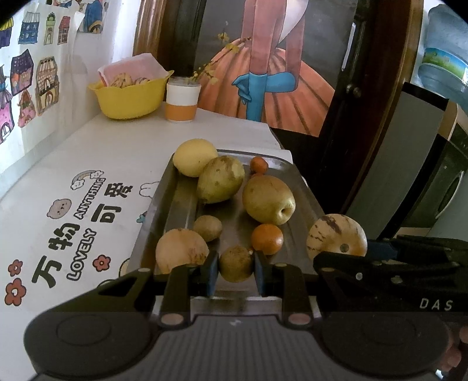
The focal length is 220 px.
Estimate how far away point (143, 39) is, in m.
0.440
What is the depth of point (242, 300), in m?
0.173
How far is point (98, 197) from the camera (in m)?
0.236
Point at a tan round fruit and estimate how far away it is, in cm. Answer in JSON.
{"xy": [181, 249], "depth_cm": 16.3}
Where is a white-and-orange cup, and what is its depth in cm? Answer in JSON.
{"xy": [181, 101], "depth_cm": 45.2}
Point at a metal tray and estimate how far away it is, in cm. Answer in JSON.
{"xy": [304, 188], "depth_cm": 30.9}
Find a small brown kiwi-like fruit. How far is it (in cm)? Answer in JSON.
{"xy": [236, 262], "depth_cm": 13.4}
